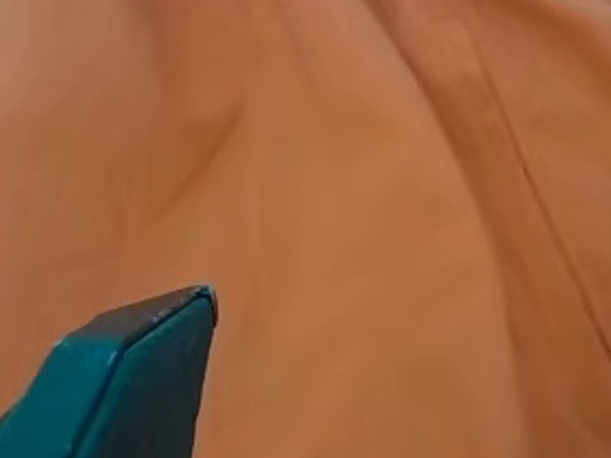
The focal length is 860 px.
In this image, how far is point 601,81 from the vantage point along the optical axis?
7.36 inches

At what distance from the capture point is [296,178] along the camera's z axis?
7.19 inches

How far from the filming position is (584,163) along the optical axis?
17.4cm

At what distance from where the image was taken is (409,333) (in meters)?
0.156

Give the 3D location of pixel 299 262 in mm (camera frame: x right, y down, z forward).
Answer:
(-1, 7, 172)

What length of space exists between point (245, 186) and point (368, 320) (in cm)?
4.3

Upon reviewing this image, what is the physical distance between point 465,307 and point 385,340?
0.016 metres

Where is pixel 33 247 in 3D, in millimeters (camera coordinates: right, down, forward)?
(-52, 4, 172)

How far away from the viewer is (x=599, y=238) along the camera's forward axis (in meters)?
0.162

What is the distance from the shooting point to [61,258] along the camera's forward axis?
0.567 ft

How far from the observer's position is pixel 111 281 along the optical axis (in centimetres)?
17.2

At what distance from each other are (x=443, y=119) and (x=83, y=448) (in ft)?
0.439

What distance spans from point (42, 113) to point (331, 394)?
3.36 inches

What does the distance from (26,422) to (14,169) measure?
11.5 centimetres

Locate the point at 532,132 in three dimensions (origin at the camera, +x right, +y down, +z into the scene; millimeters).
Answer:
(49, -21, 181)

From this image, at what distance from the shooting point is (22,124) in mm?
183

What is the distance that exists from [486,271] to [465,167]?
29 mm

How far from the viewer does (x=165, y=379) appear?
0.285 feet
